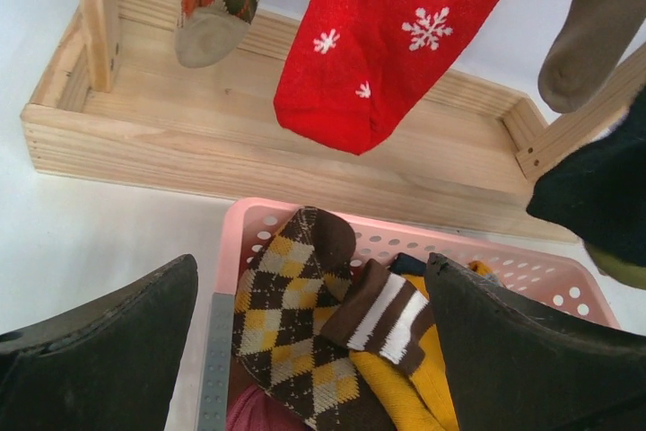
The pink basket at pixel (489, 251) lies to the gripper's right.
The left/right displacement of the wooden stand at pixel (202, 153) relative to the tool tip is 3.2 inches to the left.
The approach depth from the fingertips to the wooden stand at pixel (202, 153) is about 5.4 inches.
